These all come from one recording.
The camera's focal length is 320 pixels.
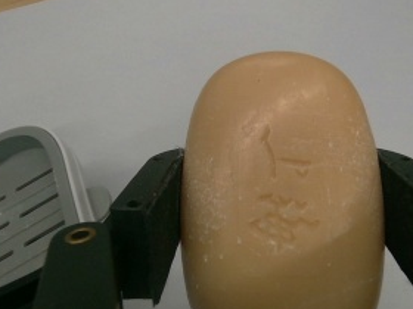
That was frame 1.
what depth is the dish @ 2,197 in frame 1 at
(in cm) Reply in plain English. I'd say 18.2 centimetres.
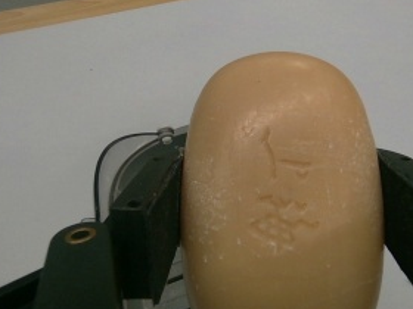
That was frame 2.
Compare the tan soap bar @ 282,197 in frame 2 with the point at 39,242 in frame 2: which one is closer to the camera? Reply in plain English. The tan soap bar @ 282,197 in frame 2 is the nearer one.
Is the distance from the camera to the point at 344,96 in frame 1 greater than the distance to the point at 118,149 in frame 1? no
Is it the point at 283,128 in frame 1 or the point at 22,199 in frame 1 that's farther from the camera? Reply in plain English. The point at 22,199 in frame 1 sits farther back.
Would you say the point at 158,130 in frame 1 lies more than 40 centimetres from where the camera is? no
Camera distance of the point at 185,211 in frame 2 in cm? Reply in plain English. The point at 185,211 in frame 2 sits about 8.4 centimetres away.
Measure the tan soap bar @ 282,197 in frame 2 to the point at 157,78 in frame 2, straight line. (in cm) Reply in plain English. I get 23.2 centimetres.
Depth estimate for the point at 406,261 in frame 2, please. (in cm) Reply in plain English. It's 7.3 centimetres away.
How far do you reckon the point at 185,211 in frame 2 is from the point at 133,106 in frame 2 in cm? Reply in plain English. roughly 19.9 centimetres
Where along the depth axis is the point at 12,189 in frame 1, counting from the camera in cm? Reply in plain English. The depth is 18.3 centimetres.
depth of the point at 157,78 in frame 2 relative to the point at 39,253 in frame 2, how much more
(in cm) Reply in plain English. That's about 7.5 centimetres.
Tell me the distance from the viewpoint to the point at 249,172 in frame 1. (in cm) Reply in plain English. Depth: 7.6 centimetres.
